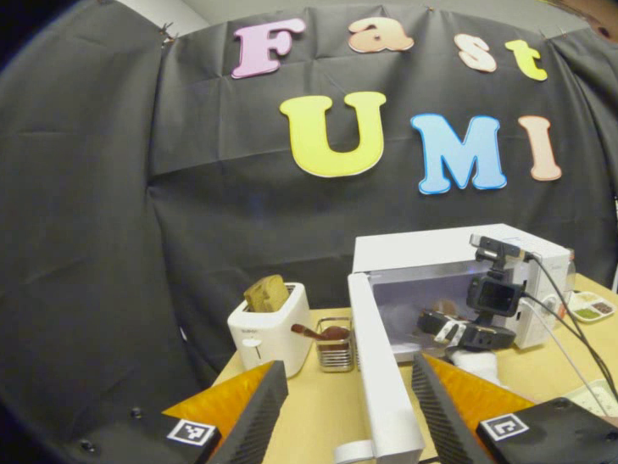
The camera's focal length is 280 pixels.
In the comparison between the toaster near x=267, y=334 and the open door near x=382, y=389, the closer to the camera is the open door.
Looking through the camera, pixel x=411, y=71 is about 79 centimetres away.
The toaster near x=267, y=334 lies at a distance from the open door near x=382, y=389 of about 36 centimetres.
